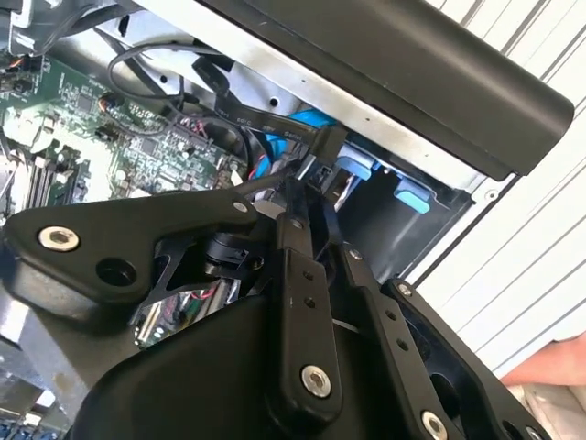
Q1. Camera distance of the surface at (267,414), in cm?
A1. 6.4

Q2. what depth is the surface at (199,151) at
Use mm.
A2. 310

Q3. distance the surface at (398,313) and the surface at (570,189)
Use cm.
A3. 29.8

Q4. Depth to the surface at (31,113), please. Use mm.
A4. 305

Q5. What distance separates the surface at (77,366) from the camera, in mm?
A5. 61

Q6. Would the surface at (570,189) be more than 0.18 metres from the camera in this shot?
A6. Yes

